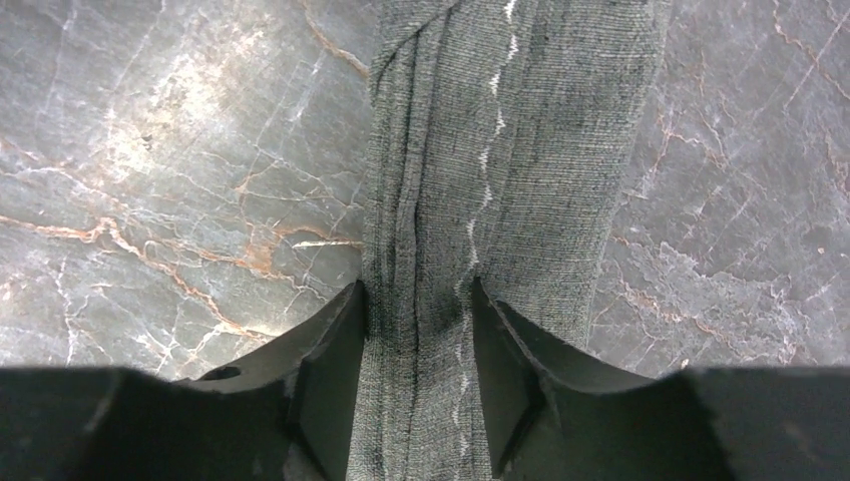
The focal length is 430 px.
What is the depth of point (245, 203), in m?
0.139
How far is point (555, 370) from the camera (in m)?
0.076
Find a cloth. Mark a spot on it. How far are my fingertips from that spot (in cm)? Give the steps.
Where the fingertips would meet: at (418, 291), depth ~ 15.0 cm
Cloth: at (511, 79), depth ~ 13.3 cm
Forward = object depth - fingertip depth = 13.3 - 15.0 = -1.7 cm
Right of the fingertips ~ 2.9 cm
Down from the fingertips ~ -6.7 cm
Total distance = sqrt(forward**2 + right**2 + down**2) = sqrt((-1.7)**2 + 2.9**2 + (-6.7)**2) = 7.5 cm
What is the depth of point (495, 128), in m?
0.138
